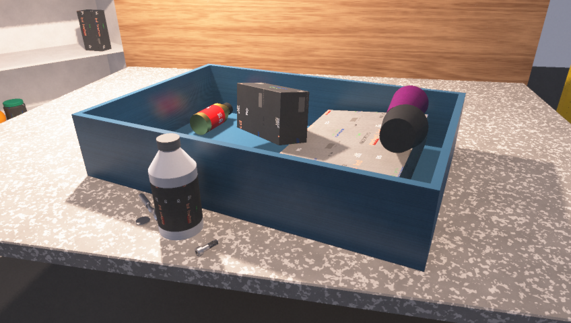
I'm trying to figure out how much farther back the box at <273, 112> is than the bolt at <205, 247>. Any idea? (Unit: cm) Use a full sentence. In this image, the box at <273, 112> is behind the bolt at <205, 247> by roughly 15.6 cm.
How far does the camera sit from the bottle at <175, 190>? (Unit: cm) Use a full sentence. The distance between the camera and the bottle at <175, 190> comes out to 53.1 cm.
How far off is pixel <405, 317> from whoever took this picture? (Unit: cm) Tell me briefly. From the lens, pixel <405, 317> is about 142.6 cm away.
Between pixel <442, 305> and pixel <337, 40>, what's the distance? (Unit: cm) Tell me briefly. Pixel <442, 305> and pixel <337, 40> sit about 100.9 cm from each other.
